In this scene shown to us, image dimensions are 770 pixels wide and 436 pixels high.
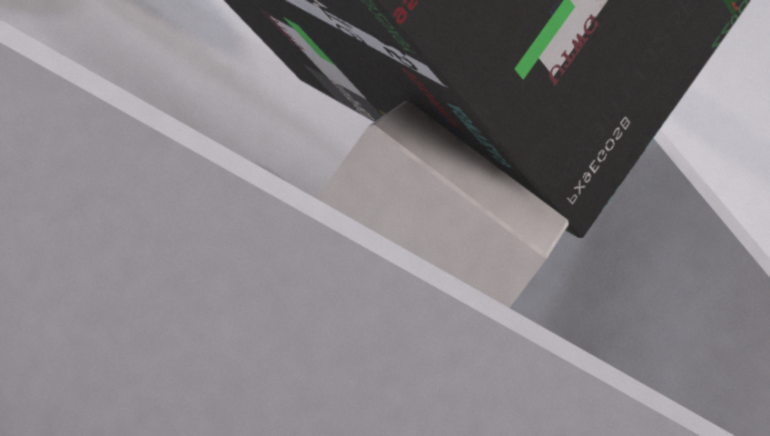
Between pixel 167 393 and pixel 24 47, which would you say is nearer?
pixel 24 47

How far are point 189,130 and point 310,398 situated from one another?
5.5 cm

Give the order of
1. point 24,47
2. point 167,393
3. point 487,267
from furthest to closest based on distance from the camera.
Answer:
point 487,267 → point 167,393 → point 24,47

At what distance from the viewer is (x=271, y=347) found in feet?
1.538

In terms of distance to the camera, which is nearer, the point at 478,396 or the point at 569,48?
the point at 478,396

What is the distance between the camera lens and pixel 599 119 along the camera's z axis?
2.283ft

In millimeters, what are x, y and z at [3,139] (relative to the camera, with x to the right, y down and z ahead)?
(-64, -13, 438)

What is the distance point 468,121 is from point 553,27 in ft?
0.105

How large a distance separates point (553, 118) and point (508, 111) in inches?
0.79

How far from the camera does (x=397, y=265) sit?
468mm

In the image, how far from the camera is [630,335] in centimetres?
74.2

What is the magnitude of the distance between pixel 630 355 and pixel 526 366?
25.7 cm

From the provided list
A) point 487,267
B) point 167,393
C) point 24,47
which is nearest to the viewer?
point 24,47

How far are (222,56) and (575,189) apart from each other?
195 millimetres

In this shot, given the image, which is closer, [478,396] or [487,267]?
[478,396]

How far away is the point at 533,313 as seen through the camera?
2.593 feet

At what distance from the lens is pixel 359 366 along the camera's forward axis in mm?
475

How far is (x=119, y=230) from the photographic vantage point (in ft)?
1.480

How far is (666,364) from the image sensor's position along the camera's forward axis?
721mm

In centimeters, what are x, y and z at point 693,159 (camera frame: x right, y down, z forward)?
(15.7, -3.0, 133.2)

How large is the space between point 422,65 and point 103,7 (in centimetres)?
20.3

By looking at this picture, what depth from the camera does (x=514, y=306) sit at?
2.629 ft

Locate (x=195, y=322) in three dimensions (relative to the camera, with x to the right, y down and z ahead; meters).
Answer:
(-0.034, 0.018, 0.463)
